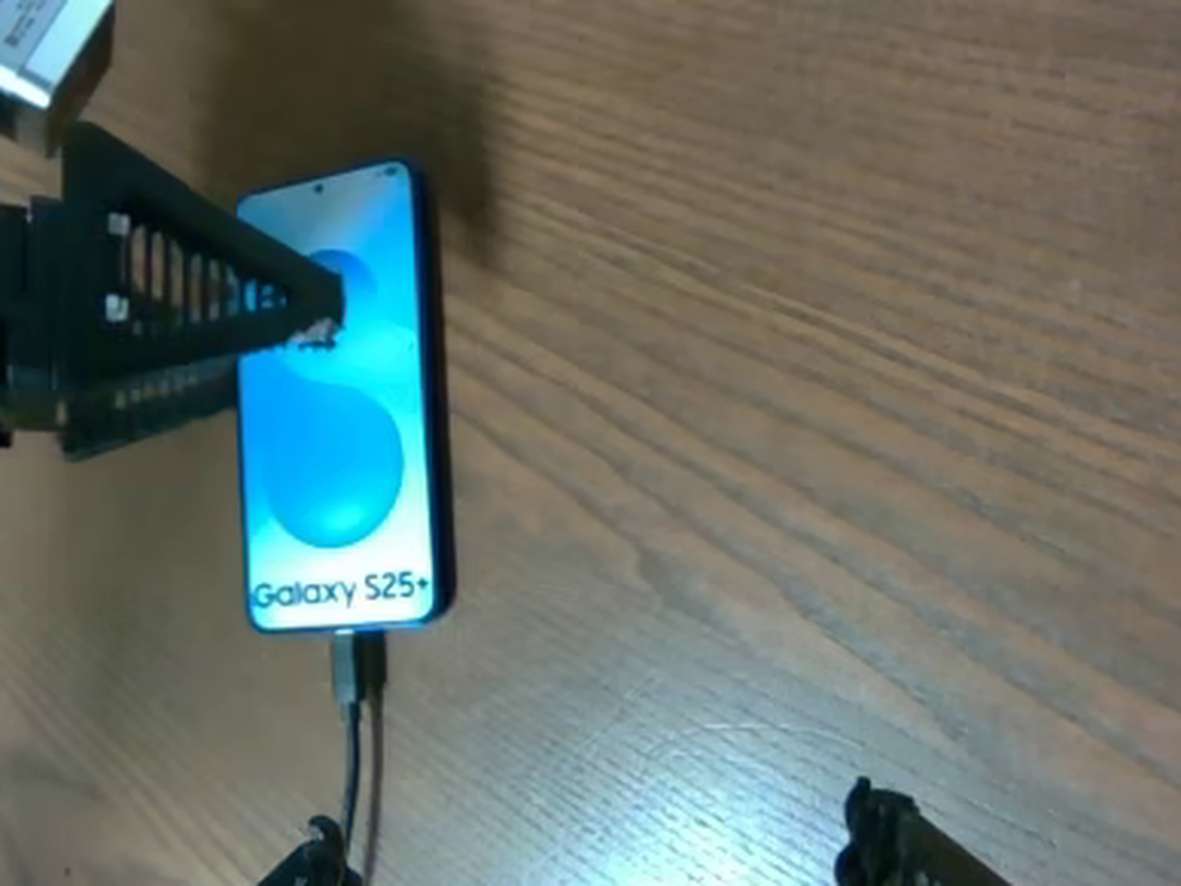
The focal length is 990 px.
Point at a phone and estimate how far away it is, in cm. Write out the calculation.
Location: (345, 409)
Edge pixels: (330, 177), (353, 627)
Apparent size = sqrt((353 - 330)**2 + (627 - 177)**2) = 451 px
True size ~ 15.6 cm
Distance from the camera = focal length * true size / apparent size = 990 * 15.6 / 451 = 34.2 cm
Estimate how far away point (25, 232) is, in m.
0.24
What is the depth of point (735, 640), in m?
0.28
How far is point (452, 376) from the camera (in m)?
0.33
